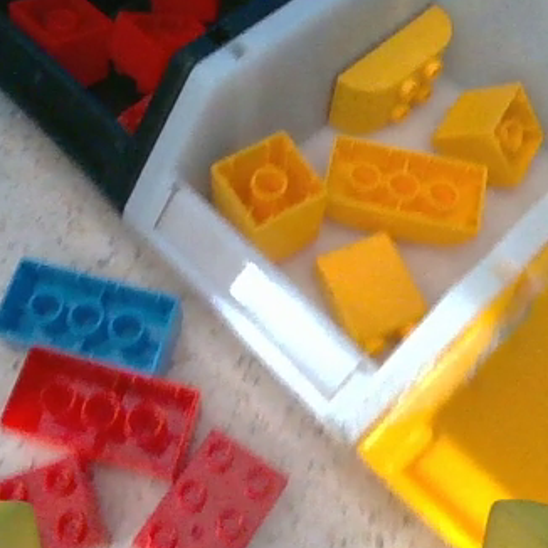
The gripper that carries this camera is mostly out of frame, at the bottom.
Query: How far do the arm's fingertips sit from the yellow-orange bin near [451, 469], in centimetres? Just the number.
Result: 12.9
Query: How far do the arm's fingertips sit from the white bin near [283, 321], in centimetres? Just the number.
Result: 13.6
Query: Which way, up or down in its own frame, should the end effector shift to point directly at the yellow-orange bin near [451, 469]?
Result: down
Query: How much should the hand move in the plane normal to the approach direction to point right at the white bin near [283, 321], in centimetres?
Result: right by 0.9, down by 3.8
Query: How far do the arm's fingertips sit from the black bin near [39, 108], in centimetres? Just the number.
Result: 22.4
